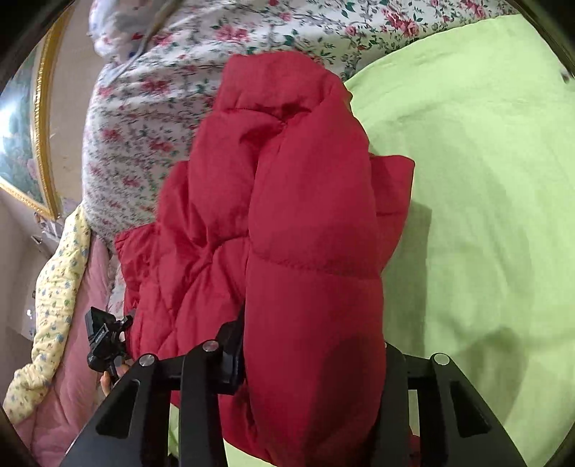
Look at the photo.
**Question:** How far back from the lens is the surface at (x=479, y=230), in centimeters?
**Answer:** Roughly 10.9 centimeters.

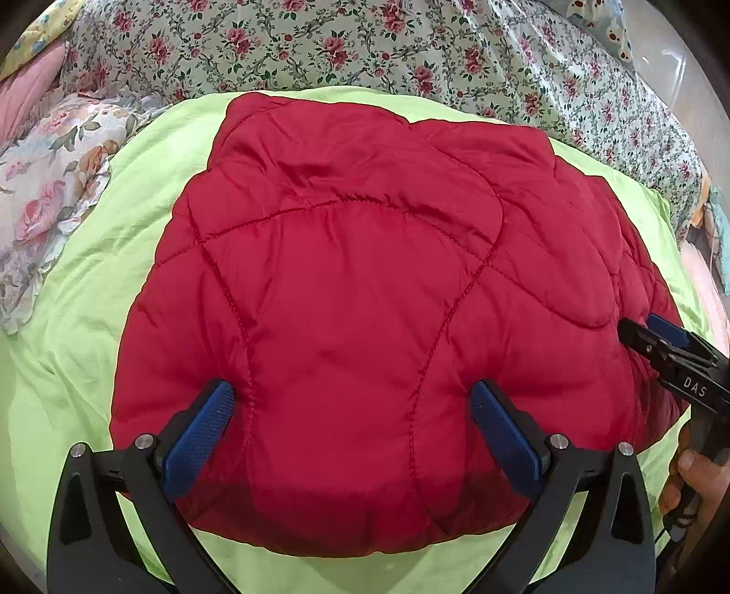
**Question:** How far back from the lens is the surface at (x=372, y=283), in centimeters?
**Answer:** Roughly 11.1 centimeters.

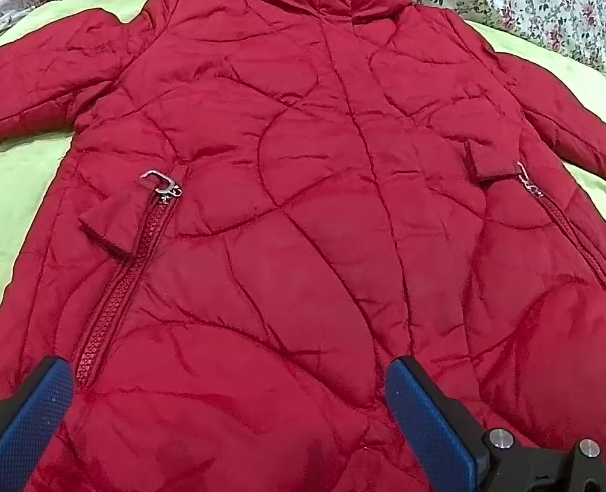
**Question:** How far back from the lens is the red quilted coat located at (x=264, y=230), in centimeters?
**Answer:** Roughly 22.1 centimeters.

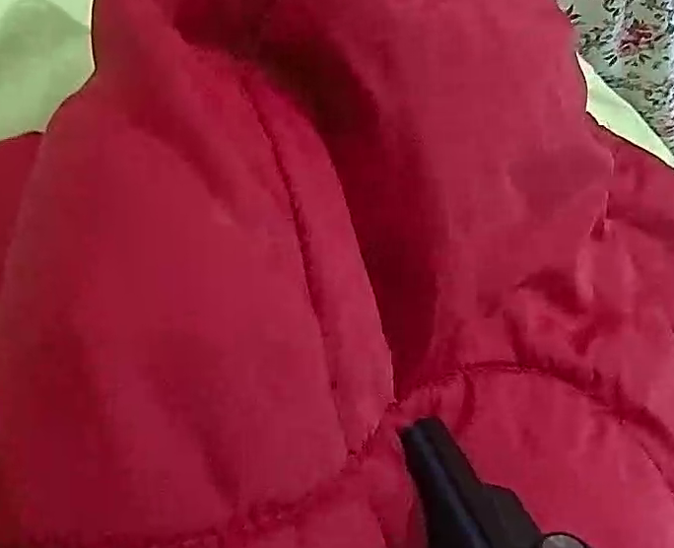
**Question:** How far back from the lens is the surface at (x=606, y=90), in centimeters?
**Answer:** Roughly 55.6 centimeters.

